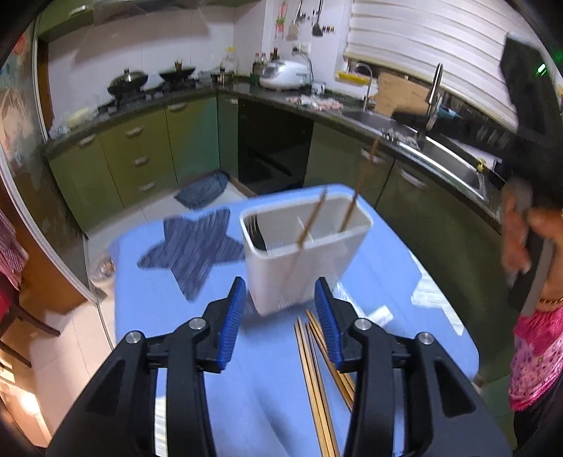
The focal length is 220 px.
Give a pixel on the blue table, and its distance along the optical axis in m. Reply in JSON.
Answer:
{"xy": [387, 253], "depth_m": 0.406}

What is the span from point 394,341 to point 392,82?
4.600 ft

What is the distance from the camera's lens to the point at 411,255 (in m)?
0.407

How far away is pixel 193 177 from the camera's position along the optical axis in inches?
64.48

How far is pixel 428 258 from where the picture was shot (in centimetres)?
73.6

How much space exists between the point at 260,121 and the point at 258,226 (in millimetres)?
1083

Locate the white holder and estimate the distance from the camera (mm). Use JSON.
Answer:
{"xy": [299, 274], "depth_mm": 241}

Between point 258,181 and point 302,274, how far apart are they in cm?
127.3

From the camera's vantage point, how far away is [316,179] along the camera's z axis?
3.407ft

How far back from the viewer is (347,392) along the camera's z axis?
221 mm

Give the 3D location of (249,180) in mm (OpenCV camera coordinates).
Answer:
(-220, -364, 1519)

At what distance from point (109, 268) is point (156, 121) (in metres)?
0.951

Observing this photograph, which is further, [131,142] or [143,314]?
[131,142]

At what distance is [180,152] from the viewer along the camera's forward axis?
1.402 m

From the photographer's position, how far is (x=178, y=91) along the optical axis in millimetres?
1151

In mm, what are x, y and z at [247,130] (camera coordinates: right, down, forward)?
(-201, -630, 1243)

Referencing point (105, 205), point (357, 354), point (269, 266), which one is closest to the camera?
point (357, 354)

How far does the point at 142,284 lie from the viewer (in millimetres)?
309

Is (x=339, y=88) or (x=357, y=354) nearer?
(x=357, y=354)
